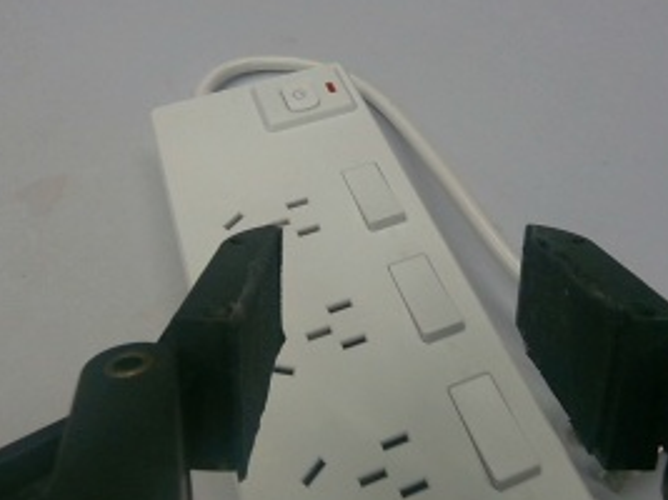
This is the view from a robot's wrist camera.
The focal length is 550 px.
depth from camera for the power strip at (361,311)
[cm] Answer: I'd say 17.0cm.
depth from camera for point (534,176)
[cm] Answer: I'd say 23.2cm.
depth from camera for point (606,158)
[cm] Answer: I'd say 23.7cm.
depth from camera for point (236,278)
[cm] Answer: I'd say 8.3cm.
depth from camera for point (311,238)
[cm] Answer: I'd say 18.6cm.
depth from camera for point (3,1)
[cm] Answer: I'd say 32.0cm.
